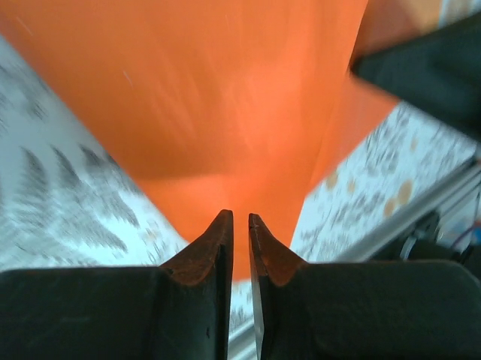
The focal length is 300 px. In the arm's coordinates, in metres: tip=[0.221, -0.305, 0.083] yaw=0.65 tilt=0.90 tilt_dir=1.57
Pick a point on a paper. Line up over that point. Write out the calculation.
Paper: pixel (225, 90)
Spot straight below the gripper: (187, 195)
Error right in the picture ≈ 0.024 m
Error up in the picture ≈ 0.067 m
Picture right, in the arm's axes = (cos(yaw), sin(yaw)) = (cos(0.65), sin(0.65)) = (0.796, 0.605)
Picture up, in the arm's axes = (-sin(yaw), cos(yaw)) = (-0.605, 0.796)
Move = error right × picture right + error up × picture up = 0.024 × (0.796, 0.605) + 0.067 × (-0.605, 0.796) = (-0.021, 0.068) m
New position = tip + move = (0.221, -0.305) + (-0.021, 0.068) = (0.200, -0.237) m
Length of the move = √((-0.021)² + 0.068²) = 0.071 m
Lined up before moving (within 0.02 m)? 0.071 ≥ 0.02, so no
